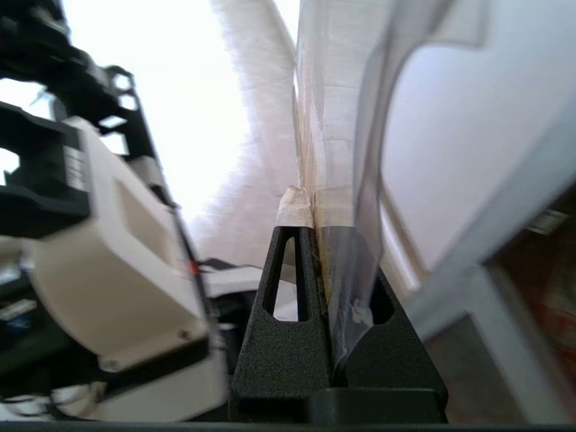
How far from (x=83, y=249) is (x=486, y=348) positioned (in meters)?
0.426

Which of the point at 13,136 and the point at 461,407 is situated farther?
the point at 461,407

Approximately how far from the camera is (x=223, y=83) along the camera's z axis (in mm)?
1943

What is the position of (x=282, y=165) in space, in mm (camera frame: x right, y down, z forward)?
(-28, -219, 1668)

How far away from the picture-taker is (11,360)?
1.324 feet

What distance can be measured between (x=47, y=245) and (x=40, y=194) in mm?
35

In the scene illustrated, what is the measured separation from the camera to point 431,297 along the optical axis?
559 mm

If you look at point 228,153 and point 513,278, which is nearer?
point 513,278

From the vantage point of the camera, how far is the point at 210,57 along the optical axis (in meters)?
2.050

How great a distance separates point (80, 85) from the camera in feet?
1.464

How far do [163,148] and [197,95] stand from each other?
0.347 metres

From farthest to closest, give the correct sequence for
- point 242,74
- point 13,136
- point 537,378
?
point 242,74 → point 537,378 → point 13,136

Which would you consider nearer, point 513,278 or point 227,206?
point 513,278

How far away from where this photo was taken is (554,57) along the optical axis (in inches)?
19.59

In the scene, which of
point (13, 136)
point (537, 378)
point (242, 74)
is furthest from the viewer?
point (242, 74)

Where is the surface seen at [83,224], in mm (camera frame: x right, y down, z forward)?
(-138, 5, 260)

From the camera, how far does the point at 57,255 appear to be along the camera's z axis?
25.9 centimetres

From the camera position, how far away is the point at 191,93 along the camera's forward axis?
1.932 m

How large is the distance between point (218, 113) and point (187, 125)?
15.5 cm

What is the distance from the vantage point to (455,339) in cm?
52.1

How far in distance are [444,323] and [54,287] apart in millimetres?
476

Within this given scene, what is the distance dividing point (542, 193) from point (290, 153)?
1.442 meters

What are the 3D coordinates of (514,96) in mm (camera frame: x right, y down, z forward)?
(335, -177, 584)
